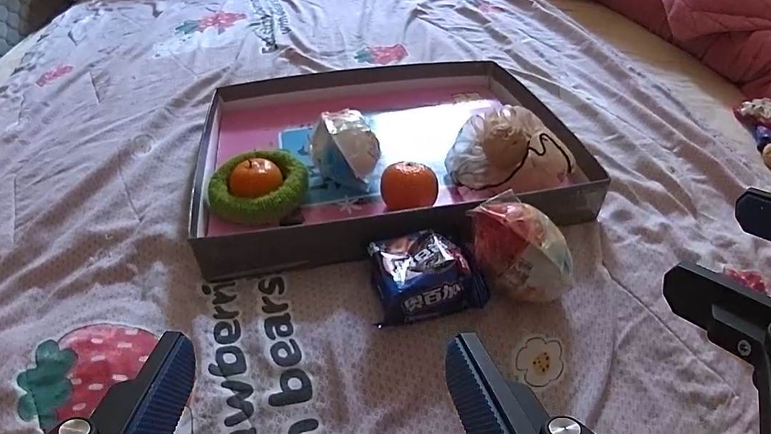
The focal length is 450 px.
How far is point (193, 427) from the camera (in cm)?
20.0
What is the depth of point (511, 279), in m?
0.227
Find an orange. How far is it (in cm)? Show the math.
Location: (409, 185)
Opposite edges: (380, 185), (437, 185)
Span in pixels = 437 - 380 = 57 px
True span ~ 3.9 cm
Depth = focal length * true span / span in pixels = 450 * 3.9 / 57 = 30.8 cm
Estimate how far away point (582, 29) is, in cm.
56.3
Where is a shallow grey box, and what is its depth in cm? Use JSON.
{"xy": [317, 243], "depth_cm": 27.4}
